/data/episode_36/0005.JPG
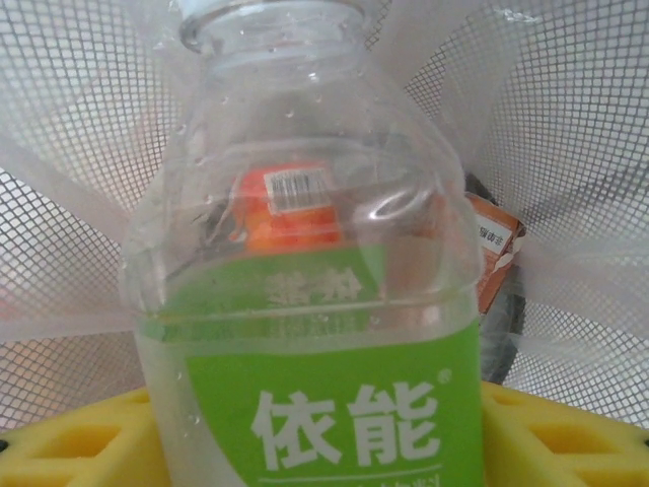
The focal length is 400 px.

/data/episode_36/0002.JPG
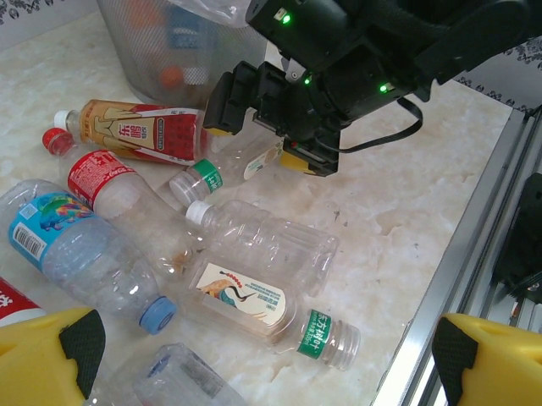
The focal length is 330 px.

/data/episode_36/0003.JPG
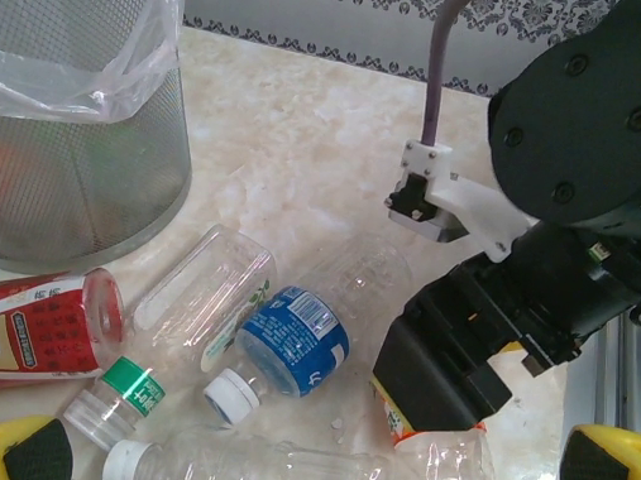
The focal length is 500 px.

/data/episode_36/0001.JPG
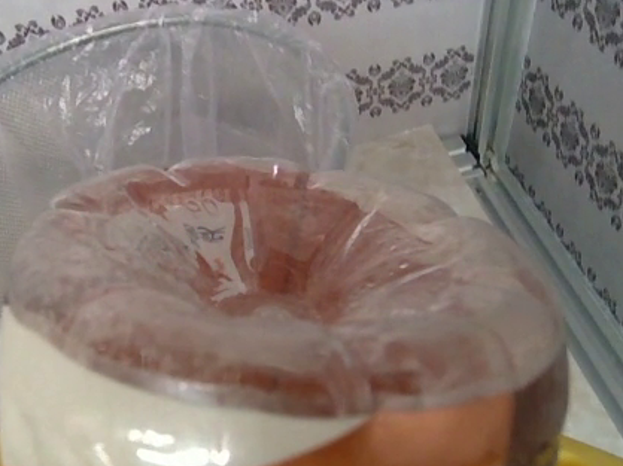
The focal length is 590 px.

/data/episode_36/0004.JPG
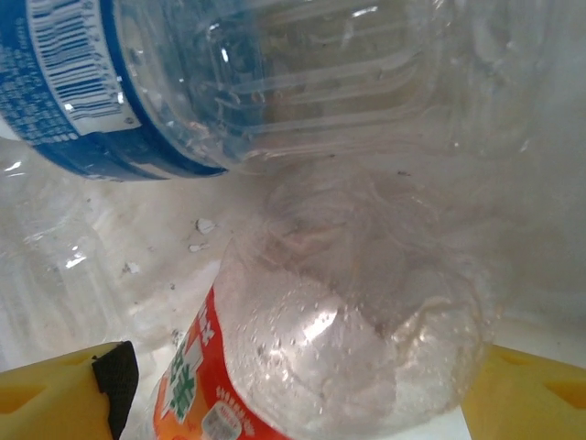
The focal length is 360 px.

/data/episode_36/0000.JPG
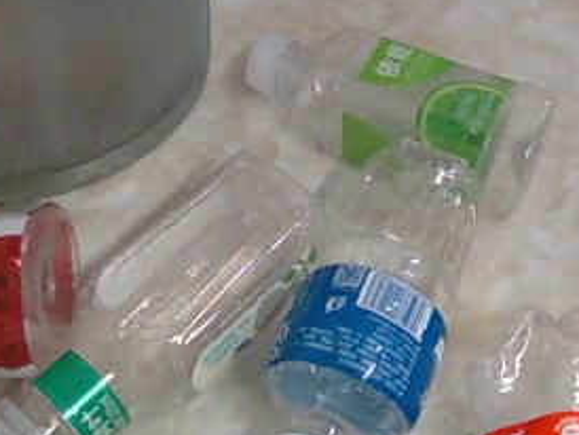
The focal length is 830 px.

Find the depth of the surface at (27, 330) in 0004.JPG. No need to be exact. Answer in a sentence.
From the lens, the surface at (27, 330) in 0004.JPG is about 208 mm away.
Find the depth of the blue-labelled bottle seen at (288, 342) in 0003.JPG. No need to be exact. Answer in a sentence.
The estimated depth of the blue-labelled bottle seen at (288, 342) in 0003.JPG from the camera is 300 mm.
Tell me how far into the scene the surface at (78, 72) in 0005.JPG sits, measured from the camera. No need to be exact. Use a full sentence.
The camera's distance to the surface at (78, 72) in 0005.JPG comes out to 115 mm.
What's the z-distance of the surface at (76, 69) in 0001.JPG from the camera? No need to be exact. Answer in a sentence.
The z-distance from the camera to the surface at (76, 69) in 0001.JPG is 401 mm.
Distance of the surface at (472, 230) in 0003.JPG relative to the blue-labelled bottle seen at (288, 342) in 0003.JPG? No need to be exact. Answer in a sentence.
Going straight from the blue-labelled bottle seen at (288, 342) in 0003.JPG to the surface at (472, 230) in 0003.JPG covers 129 mm.
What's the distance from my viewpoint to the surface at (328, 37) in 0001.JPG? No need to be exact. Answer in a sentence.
The distance from the camera to the surface at (328, 37) in 0001.JPG is 596 mm.
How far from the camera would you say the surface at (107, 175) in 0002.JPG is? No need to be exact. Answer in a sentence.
From where the picture was taken, the surface at (107, 175) in 0002.JPG is about 337 mm away.
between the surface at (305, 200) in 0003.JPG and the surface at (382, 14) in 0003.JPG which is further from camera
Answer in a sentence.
Of the surface at (305, 200) in 0003.JPG and the surface at (382, 14) in 0003.JPG, the camera is farther from the surface at (382, 14) in 0003.JPG.
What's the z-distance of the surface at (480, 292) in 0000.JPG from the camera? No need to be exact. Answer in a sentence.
From the lens, the surface at (480, 292) in 0000.JPG is about 400 mm away.
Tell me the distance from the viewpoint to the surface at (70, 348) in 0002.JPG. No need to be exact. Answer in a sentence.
The photo places the surface at (70, 348) in 0002.JPG at a depth of 79 mm.
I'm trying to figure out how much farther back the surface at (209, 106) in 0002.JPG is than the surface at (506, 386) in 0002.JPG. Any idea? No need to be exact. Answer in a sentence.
Subtracting the depth of the surface at (506, 386) in 0002.JPG from that of the surface at (209, 106) in 0002.JPG gives 259 mm.
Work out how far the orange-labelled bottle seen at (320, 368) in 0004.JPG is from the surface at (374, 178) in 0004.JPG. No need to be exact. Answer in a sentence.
The actual distance between the orange-labelled bottle seen at (320, 368) in 0004.JPG and the surface at (374, 178) in 0004.JPG is close to 64 mm.
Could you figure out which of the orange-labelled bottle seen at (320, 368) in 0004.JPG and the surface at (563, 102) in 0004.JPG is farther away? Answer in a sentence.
Of the pair the orange-labelled bottle seen at (320, 368) in 0004.JPG and the surface at (563, 102) in 0004.JPG, the one farther out is the surface at (563, 102) in 0004.JPG.
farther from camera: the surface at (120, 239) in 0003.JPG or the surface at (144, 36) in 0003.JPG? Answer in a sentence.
Measured from the camera, the farther of the surface at (120, 239) in 0003.JPG and the surface at (144, 36) in 0003.JPG is the surface at (120, 239) in 0003.JPG.
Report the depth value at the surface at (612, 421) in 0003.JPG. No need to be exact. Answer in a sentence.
The camera sees the surface at (612, 421) in 0003.JPG at a depth of 344 mm.
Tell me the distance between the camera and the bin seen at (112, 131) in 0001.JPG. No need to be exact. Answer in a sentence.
The bin seen at (112, 131) in 0001.JPG appears at a camera distance of 433 mm.
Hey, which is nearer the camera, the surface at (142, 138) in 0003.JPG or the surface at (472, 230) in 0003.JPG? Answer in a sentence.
Of the two, the surface at (142, 138) in 0003.JPG and the surface at (472, 230) in 0003.JPG, the one nearest the camera is the surface at (472, 230) in 0003.JPG.
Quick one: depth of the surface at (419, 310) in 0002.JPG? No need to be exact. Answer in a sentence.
Seen from the camera, the surface at (419, 310) in 0002.JPG lies at a depth of 351 mm.
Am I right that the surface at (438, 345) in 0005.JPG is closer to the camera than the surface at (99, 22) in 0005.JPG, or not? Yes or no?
Yes
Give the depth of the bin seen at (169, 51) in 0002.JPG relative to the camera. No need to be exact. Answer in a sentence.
The z-distance from the camera to the bin seen at (169, 51) in 0002.JPG is 388 mm.
